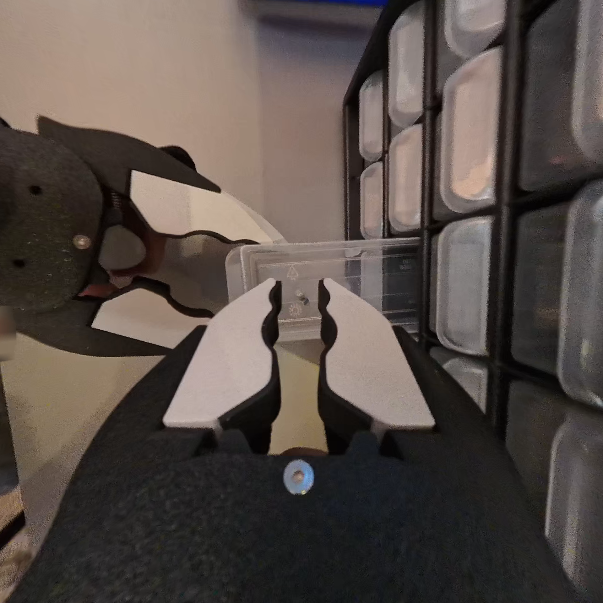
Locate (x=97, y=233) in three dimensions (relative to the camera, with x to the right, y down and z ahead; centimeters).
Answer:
(-9.1, -3.0, 11.3)

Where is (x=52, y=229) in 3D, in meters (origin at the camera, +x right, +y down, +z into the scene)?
(-0.103, -0.030, 0.105)

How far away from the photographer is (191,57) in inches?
8.32

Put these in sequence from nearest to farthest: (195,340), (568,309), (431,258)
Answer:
(568,309) < (195,340) < (431,258)

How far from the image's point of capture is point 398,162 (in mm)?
145

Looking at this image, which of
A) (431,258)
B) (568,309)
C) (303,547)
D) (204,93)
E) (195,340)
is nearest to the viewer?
(303,547)

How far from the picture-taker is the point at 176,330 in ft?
0.457

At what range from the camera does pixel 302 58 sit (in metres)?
0.223

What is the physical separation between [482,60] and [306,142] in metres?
0.161

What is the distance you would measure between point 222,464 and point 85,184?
0.125 metres

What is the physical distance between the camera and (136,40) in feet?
0.672

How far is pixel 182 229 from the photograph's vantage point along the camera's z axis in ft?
0.432

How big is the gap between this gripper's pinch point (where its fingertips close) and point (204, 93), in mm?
200

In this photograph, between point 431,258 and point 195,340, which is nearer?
point 195,340

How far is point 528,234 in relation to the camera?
86 millimetres

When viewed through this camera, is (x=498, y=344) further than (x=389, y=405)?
Yes

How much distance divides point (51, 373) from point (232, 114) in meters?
0.274

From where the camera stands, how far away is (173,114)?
0.214 m

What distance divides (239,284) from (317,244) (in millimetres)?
52

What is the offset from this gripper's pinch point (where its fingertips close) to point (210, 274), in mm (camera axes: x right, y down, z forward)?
(-82, -14, 87)

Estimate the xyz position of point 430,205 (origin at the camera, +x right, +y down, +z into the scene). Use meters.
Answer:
(0.069, -0.051, 0.135)

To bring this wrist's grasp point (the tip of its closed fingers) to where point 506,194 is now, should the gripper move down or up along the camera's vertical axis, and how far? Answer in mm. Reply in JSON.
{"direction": "up", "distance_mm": 28}

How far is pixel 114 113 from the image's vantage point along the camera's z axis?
0.207 m

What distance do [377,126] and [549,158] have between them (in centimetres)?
13.3

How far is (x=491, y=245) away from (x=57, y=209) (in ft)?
0.574

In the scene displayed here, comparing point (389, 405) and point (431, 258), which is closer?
point (389, 405)

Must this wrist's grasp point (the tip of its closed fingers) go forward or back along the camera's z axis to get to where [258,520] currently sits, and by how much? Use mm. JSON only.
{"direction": "back", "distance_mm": 100}
